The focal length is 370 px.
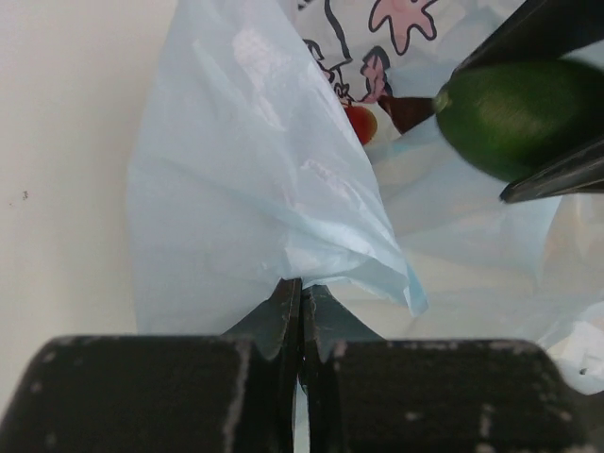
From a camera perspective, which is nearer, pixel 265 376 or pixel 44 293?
pixel 265 376

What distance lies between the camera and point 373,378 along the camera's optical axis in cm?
3.3

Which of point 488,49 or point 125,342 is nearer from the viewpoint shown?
point 125,342

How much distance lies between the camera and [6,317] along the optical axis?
11.48 inches

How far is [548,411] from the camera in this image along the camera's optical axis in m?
0.031

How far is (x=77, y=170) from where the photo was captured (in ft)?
1.035

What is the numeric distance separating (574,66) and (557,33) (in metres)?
0.019

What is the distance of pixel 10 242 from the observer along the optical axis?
29.7cm

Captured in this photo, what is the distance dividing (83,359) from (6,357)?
349mm

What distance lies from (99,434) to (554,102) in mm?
171

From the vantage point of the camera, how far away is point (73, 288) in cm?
30.6

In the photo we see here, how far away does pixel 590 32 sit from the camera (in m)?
0.158

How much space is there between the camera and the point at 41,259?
302 mm

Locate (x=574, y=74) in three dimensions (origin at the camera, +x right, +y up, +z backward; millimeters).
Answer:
(106, 59, -144)

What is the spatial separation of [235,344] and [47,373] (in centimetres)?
1.7

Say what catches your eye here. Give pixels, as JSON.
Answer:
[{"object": "bag", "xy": [245, 189]}]

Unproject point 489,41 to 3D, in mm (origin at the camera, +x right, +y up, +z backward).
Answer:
(78, 78, -156)

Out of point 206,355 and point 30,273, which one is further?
point 30,273
